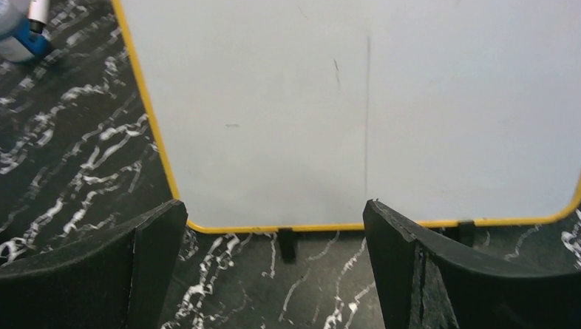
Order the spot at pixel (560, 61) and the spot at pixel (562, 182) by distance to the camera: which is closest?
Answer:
the spot at pixel (560, 61)
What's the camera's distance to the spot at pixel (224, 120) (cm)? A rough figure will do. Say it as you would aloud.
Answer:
twenty-six centimetres
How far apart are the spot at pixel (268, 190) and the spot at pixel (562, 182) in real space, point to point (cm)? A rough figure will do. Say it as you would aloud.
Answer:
twenty-four centimetres
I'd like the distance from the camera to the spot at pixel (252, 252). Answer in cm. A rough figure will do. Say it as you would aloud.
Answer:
thirty-two centimetres
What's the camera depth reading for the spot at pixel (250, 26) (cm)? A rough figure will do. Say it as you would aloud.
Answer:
twenty-three centimetres
